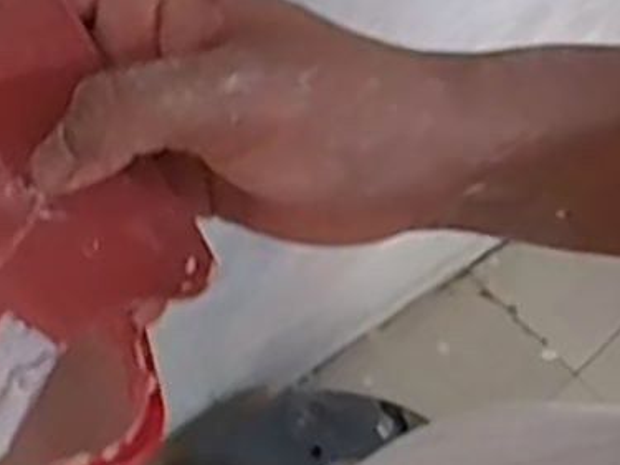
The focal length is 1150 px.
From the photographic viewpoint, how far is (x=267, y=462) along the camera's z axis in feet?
5.03

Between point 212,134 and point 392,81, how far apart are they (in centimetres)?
4.9

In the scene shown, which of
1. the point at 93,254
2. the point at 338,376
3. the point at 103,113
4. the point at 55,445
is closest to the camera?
the point at 103,113

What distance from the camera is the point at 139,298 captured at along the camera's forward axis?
0.31 m

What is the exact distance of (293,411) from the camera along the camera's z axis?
5.119 feet

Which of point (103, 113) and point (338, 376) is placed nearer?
point (103, 113)

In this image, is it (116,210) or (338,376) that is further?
(338,376)

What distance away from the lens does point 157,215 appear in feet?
1.01

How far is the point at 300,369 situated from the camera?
190.7 centimetres

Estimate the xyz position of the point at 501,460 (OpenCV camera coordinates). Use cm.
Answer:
(6.8, 8.2, 42.1)

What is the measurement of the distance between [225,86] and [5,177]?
68mm

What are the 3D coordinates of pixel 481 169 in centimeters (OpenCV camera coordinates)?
(4.5, -1.7, 31.5)

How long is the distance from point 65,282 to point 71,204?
0.069 feet

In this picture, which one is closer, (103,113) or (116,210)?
(103,113)

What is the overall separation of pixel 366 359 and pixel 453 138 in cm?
159.8

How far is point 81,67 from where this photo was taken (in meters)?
0.30

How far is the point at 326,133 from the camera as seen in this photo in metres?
0.29

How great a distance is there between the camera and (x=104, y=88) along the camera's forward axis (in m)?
0.28

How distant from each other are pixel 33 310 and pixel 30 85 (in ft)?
0.20

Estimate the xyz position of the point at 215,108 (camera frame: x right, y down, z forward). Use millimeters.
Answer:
(-23, -30, 277)

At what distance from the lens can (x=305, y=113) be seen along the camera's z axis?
283 millimetres

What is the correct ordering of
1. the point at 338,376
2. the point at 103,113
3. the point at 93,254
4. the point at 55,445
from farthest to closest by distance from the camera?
the point at 338,376 → the point at 55,445 → the point at 93,254 → the point at 103,113

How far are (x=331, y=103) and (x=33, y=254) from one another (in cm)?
8.9
